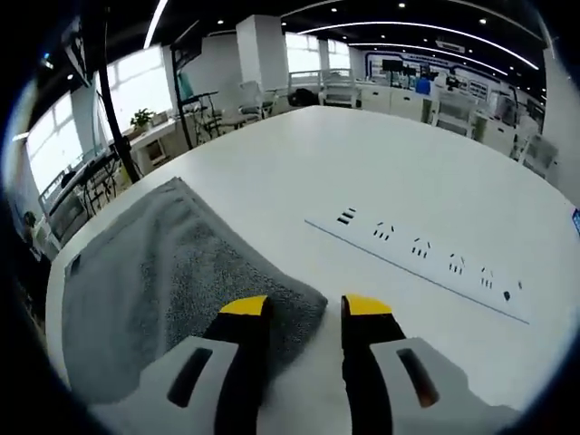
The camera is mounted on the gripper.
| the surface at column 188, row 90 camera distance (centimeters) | 112.5 |
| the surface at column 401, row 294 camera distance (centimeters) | 12.3 |
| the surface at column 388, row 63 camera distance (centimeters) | 362.9 |
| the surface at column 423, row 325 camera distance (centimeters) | 9.9 |
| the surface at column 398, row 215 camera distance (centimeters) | 19.0 |
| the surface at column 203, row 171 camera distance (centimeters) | 32.9 |
